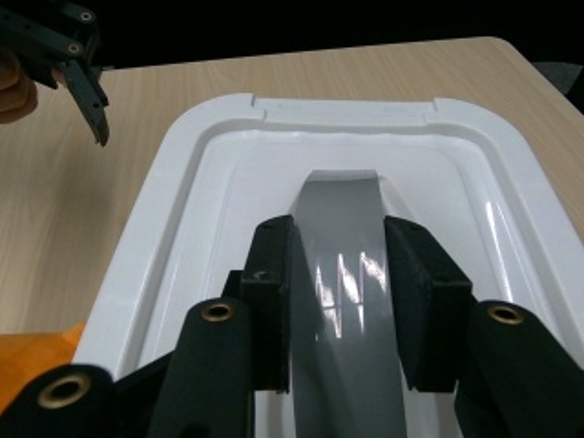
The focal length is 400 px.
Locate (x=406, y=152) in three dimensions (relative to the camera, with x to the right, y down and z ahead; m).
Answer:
(0.053, -0.031, 0.182)

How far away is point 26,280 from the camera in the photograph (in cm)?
28.9

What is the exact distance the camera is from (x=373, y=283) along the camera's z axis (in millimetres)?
89

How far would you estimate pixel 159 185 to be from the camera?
0.164 metres

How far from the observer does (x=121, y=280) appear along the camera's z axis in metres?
0.122

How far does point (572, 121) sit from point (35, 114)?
0.557 meters

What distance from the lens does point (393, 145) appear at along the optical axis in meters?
0.187

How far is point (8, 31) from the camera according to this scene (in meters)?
0.205

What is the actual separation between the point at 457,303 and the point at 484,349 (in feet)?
0.034

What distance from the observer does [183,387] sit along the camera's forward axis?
53mm

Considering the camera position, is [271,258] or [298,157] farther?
[298,157]

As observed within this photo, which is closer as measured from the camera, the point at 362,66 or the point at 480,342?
the point at 480,342

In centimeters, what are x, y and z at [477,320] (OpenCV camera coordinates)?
(3.2, 1.8, 6.8)

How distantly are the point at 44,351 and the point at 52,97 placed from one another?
0.347 m

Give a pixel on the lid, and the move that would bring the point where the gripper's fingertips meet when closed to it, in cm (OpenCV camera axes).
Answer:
[177, 210], offset (-5.6, -1.2, 4.6)

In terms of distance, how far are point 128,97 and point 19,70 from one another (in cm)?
19.0

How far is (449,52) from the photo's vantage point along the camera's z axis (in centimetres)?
48.9

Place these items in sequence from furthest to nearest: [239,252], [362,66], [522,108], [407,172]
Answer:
[362,66]
[522,108]
[407,172]
[239,252]
